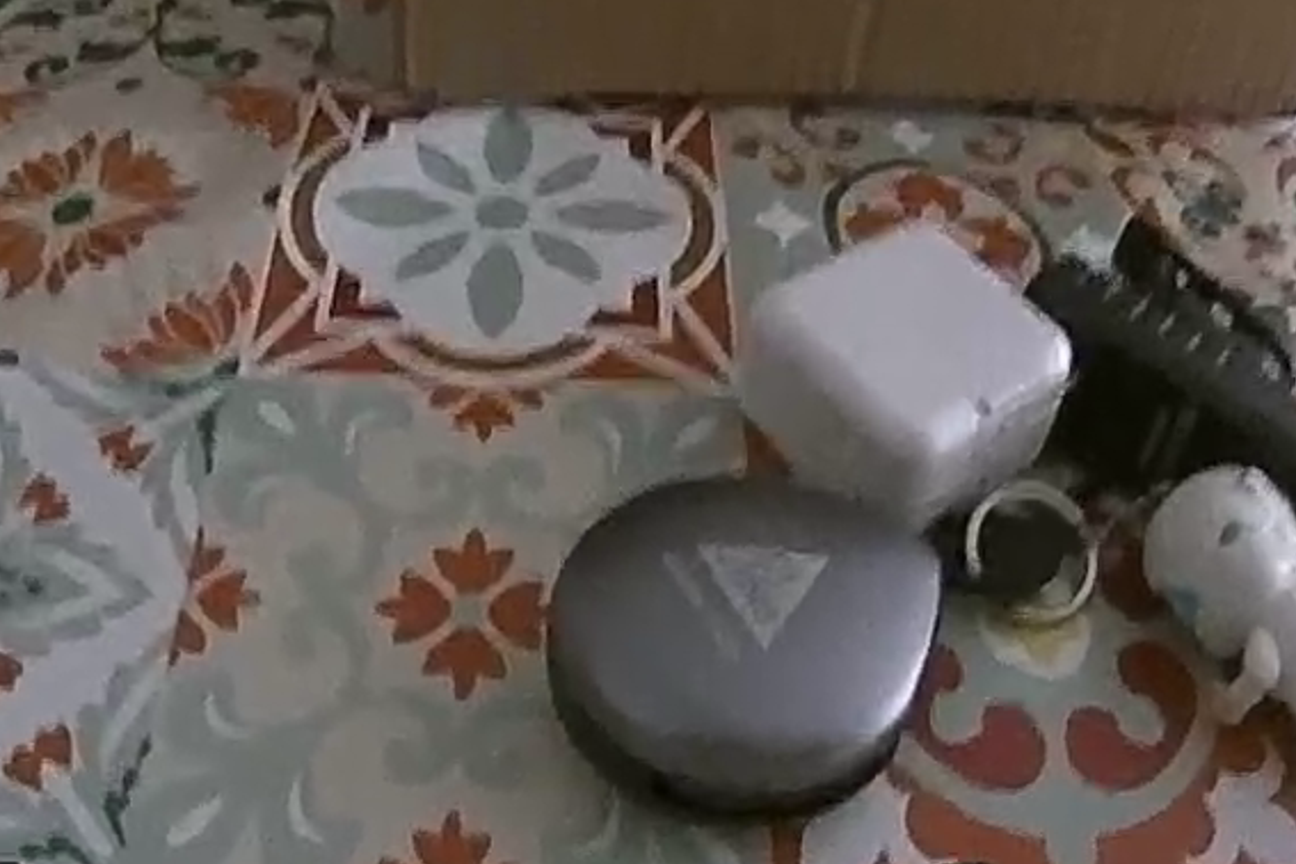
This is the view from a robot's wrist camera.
Input: Suppose the image is a map with north at the top. Is the grey round disc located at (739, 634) north of the white charger cube located at (904, 378)?
Output: no
Input: To centre the white charger cube located at (904, 378) by trimming the frame, which side should I trim, right or left?
Output: left
Input: If the camera turned away from the white charger cube located at (904, 378) by mistake, from which edge of the view would the white charger cube located at (904, 378) leave, right or left?
Output: right
Input: A scanner reads this picture one horizontal line at a time, beginning with the bottom line. Which of the white charger cube located at (904, 378) or the grey round disc does it reach first?
Output: the grey round disc
